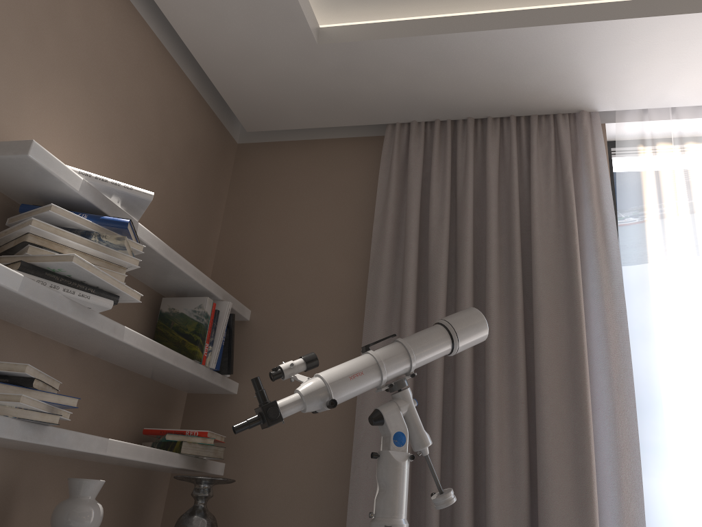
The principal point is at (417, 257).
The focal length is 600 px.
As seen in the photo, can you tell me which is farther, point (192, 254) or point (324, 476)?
point (192, 254)

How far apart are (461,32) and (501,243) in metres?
0.86

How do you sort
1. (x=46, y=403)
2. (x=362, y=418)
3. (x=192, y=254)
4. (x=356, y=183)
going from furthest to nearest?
(x=356, y=183)
(x=192, y=254)
(x=362, y=418)
(x=46, y=403)

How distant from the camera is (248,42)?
245cm

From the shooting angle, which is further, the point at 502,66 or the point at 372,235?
the point at 372,235

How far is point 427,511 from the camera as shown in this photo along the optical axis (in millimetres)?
2083

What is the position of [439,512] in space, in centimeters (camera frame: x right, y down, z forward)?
(8, 90, 214)

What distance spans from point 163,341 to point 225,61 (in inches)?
46.8

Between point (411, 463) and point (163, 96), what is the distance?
1.76 metres

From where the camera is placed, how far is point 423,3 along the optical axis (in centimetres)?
244

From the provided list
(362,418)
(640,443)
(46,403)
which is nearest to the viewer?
(46,403)

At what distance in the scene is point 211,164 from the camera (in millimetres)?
2848

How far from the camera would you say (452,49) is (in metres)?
2.42

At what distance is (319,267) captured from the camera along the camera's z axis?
2.74 m

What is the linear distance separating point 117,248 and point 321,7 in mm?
1356

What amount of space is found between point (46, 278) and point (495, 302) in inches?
59.5

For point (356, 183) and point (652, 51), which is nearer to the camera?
point (652, 51)

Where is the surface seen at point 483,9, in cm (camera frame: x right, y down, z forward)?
(27, -101, 245)

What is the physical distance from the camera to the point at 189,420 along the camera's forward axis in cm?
255

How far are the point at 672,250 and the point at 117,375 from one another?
2154 millimetres

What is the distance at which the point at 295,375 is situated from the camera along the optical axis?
165 centimetres

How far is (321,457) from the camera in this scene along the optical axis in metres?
2.40

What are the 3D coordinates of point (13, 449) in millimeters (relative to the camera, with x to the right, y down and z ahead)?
(-1146, 543, 1710)
